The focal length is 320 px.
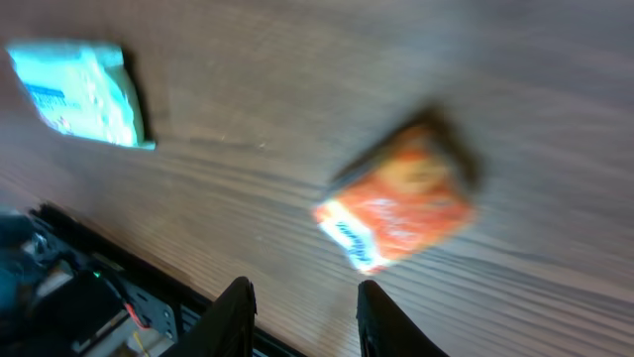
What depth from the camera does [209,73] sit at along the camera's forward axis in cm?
20.5

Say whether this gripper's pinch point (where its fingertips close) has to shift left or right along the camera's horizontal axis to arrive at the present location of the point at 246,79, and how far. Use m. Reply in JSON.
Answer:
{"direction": "left", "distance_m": 0.041}

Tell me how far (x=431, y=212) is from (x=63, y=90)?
0.873 ft

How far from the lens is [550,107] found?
134 mm

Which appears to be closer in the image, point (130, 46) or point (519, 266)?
point (519, 266)

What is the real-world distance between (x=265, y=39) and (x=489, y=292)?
0.194 m

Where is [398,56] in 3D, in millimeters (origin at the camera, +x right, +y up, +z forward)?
(40, 57, 151)

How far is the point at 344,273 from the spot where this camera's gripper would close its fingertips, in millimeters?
143

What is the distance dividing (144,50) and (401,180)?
19.5 centimetres

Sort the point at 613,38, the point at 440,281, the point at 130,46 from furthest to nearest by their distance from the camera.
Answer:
the point at 130,46 → the point at 440,281 → the point at 613,38

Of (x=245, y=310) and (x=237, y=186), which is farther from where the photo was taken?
(x=237, y=186)

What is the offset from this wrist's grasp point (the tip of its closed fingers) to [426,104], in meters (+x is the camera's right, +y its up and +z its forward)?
(0.055, 0.070, 0.061)

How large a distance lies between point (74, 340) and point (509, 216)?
0.400m

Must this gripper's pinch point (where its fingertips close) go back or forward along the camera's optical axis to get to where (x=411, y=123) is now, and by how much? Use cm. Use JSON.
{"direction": "forward", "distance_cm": 6.8}

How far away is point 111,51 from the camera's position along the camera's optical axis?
0.210 m

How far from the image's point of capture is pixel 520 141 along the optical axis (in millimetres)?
145

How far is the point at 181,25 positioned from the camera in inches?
7.78

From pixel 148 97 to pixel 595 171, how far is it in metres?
0.273

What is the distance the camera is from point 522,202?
0.156 m

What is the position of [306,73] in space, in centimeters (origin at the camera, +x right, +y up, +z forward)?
(-0.4, 5.6, 17.6)

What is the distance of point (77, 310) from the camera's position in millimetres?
330

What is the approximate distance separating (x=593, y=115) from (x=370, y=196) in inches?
3.82

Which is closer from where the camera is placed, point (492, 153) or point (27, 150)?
point (492, 153)

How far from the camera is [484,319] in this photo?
7.76 inches

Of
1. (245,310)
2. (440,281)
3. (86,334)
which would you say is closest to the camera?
(245,310)

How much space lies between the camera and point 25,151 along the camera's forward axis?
37.4 centimetres

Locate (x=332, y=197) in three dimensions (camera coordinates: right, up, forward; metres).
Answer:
(0.010, -0.011, 0.175)
